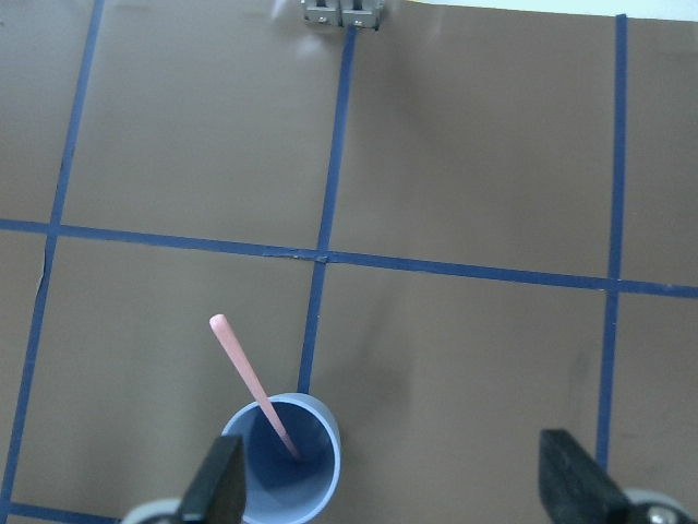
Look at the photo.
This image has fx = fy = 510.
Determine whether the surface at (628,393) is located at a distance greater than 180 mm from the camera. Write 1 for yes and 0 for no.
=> 1
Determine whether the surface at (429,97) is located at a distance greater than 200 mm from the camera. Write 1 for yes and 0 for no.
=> 1
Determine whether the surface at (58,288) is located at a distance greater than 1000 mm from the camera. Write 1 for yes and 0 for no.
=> 0
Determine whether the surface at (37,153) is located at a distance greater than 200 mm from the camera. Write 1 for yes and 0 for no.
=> 1
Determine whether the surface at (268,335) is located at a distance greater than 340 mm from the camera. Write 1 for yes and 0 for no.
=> 1
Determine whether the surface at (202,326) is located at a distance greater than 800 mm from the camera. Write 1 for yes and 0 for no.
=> 0
